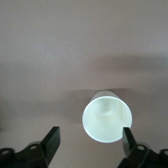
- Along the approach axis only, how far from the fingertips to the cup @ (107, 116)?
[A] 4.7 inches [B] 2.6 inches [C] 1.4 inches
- [A] 4.7 inches
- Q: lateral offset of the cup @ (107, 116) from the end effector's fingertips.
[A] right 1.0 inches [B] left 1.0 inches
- [A] right 1.0 inches
